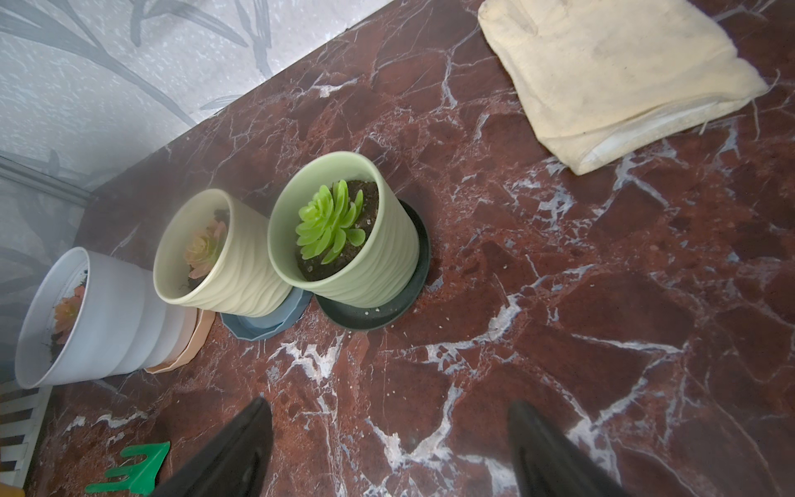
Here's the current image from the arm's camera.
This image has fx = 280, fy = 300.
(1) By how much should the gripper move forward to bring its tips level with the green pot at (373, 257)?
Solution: About 4.1in
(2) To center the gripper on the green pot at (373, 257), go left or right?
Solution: Left
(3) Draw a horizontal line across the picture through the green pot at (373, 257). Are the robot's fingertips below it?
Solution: Yes
